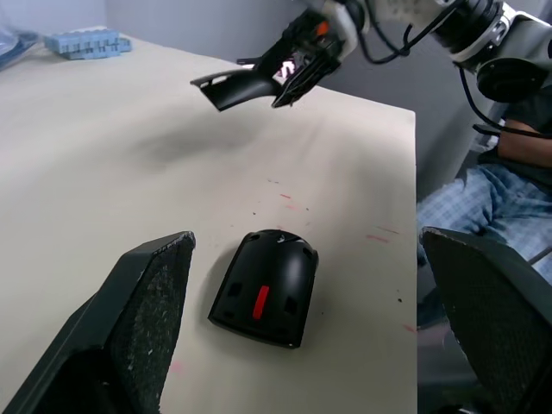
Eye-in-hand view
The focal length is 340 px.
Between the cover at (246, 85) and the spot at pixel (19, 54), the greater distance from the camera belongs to the spot at pixel (19, 54).
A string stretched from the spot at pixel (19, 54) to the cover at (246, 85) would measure forty-six centimetres.
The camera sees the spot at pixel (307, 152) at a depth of forty-four centimetres.
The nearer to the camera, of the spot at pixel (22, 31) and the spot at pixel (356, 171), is the spot at pixel (356, 171).
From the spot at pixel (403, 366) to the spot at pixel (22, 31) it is seventy-four centimetres.
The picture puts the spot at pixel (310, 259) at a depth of twenty-four centimetres.
